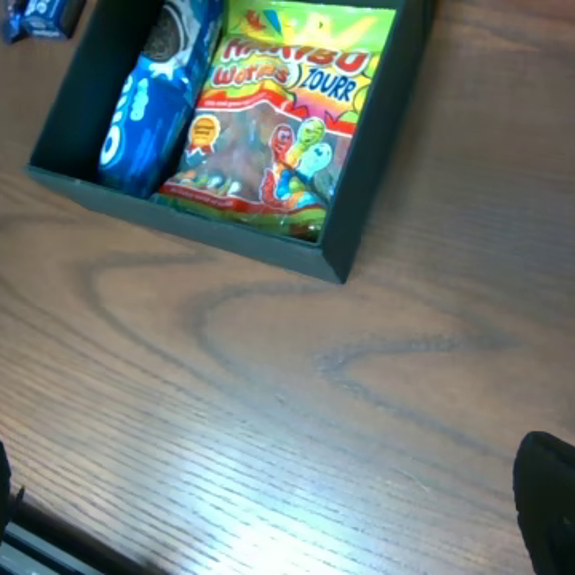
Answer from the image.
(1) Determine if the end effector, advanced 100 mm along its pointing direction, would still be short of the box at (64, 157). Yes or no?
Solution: yes
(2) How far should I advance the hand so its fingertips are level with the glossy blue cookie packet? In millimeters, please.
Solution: 308 mm
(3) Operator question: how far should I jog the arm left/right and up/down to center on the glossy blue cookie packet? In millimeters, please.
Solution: 63 mm left, 51 mm up
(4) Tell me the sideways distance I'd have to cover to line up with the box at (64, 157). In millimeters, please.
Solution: 126 mm left
